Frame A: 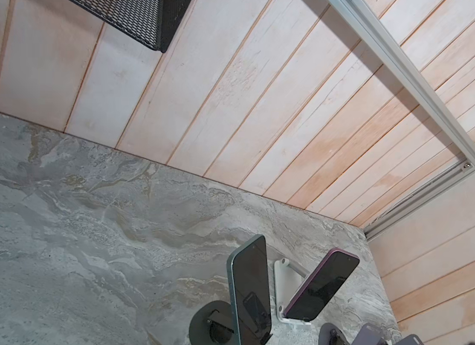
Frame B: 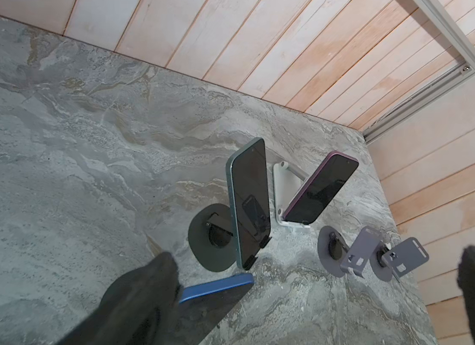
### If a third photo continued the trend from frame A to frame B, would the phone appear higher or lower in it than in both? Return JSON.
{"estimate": "higher"}

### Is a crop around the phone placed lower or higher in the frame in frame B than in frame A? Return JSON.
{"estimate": "higher"}

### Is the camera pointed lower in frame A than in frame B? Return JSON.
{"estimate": "no"}

